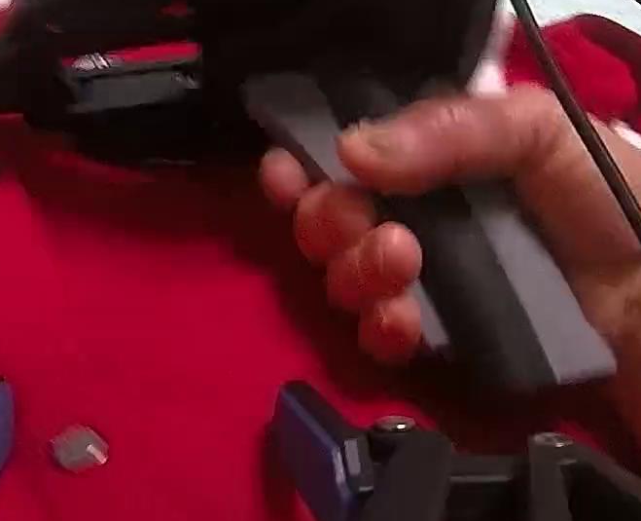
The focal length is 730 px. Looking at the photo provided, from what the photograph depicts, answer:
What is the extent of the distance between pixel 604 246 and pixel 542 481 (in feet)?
0.364

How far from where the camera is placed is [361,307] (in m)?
0.191

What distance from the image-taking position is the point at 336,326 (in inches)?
8.05

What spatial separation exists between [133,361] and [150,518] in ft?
0.139

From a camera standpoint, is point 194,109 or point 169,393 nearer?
point 169,393

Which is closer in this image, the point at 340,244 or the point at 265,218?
the point at 340,244

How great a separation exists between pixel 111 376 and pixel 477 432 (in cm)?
10.0

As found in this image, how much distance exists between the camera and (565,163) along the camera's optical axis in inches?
7.32

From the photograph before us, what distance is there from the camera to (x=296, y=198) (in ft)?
0.650

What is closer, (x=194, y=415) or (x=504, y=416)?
(x=194, y=415)

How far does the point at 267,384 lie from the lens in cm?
18.0

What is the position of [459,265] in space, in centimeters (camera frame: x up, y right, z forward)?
(-0.1, 3.6, 18.5)

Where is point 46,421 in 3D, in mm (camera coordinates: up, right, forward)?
(-35, -58, 146)

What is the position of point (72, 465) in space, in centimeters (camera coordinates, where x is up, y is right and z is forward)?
(-4.3, -5.0, 14.1)

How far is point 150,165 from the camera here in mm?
227

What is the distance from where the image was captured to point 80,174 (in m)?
0.213

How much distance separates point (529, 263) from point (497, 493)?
0.095 metres

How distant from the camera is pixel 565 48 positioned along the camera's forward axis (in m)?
0.425

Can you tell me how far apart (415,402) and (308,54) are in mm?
100

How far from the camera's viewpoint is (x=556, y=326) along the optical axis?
18.3cm

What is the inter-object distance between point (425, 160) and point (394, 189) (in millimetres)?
11
